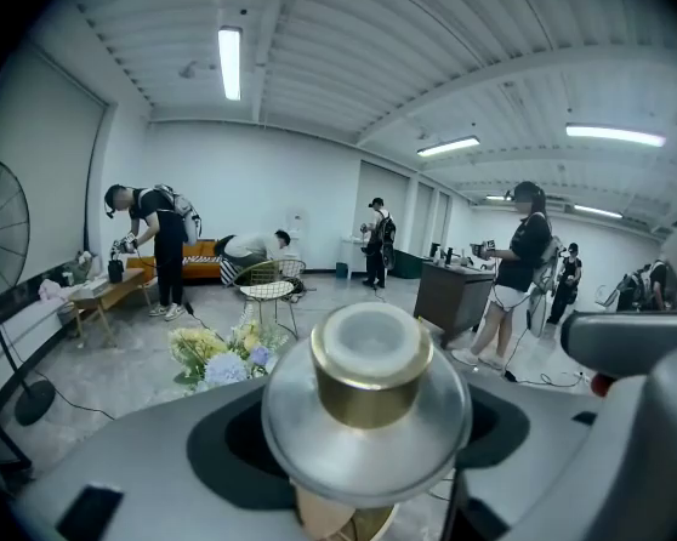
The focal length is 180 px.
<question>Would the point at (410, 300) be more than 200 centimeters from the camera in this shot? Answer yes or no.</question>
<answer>yes</answer>
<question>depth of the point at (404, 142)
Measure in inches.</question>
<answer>approx. 124.5 inches</answer>
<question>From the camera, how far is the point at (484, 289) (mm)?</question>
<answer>approx. 1551 millimeters</answer>
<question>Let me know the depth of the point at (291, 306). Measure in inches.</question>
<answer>approx. 85.7 inches</answer>
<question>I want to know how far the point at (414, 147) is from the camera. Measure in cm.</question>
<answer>approx. 326.5 centimeters</answer>
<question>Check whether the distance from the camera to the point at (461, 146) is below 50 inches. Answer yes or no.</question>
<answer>no</answer>
